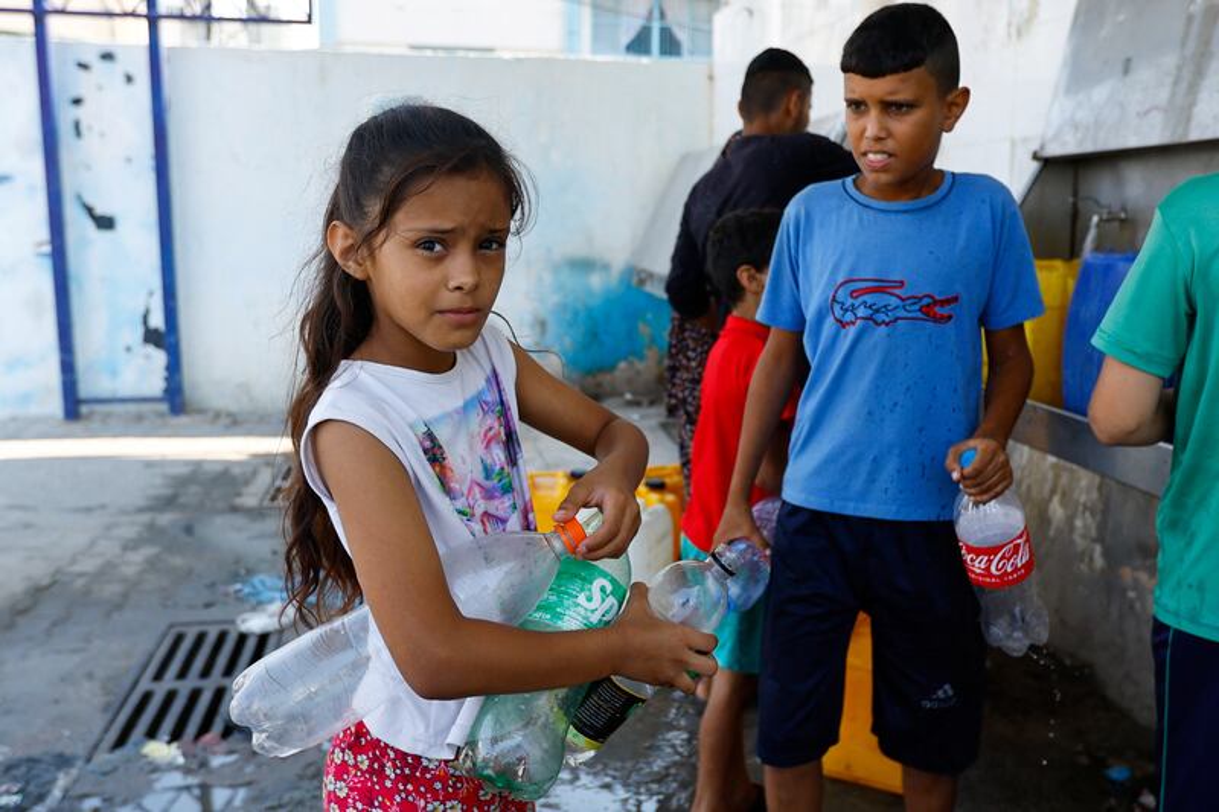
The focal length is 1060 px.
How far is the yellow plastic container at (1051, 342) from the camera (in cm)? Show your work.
Endpoints: (1058, 258), (1039, 403)
Physical size ≈ 35.6 cm
Size in pixels = √((1058 - 1039)² + (403 - 258)²) = 146 px
Depth = focal length · physical size / size in pixels = 1060 · 35.6 / 146 = 258.5 cm
